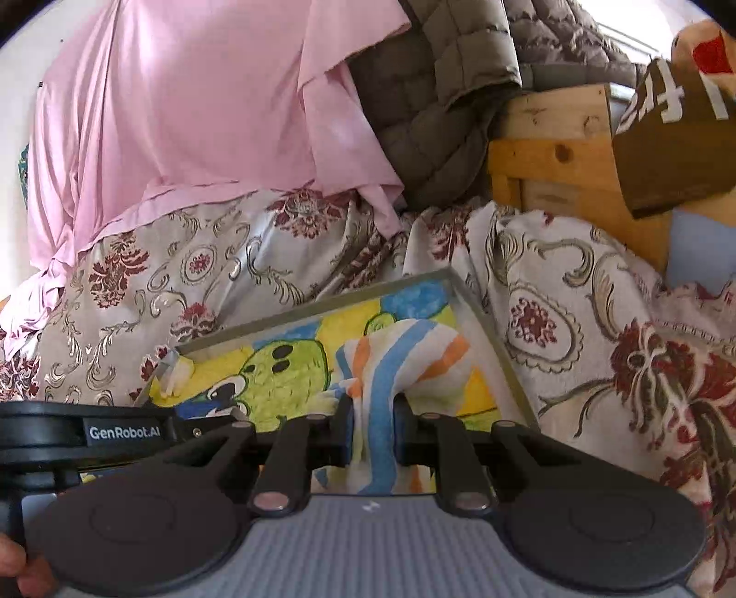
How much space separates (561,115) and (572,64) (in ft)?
0.53

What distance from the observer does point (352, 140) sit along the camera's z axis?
1.706ft

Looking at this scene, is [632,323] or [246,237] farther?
[246,237]

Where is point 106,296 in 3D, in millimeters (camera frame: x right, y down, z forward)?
(-438, -40, 437)

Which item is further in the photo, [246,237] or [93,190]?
[93,190]

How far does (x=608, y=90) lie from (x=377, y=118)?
39.8 centimetres

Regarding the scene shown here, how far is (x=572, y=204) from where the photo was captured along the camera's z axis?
324 mm

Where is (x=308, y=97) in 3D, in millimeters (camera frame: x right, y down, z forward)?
(-116, -404, 518)

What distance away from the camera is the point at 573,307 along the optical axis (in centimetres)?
21.7

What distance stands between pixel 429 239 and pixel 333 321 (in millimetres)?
190

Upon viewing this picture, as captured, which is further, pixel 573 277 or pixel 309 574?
pixel 573 277

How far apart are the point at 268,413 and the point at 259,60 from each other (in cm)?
87.3

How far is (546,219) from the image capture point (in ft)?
0.94

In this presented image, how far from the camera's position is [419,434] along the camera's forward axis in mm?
91

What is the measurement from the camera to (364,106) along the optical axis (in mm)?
530

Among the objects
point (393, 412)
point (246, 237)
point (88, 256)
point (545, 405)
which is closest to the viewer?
point (393, 412)

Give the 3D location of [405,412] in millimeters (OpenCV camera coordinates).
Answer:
(10, 29, 105)

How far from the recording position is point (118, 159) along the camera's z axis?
658 mm

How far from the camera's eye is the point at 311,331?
36.0 cm

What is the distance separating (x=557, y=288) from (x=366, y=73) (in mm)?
519

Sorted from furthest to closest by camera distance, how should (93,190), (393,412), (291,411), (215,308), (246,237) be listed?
1. (93,190)
2. (246,237)
3. (215,308)
4. (291,411)
5. (393,412)

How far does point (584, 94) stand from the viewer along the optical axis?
10.94 inches

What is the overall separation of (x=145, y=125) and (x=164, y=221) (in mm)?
399
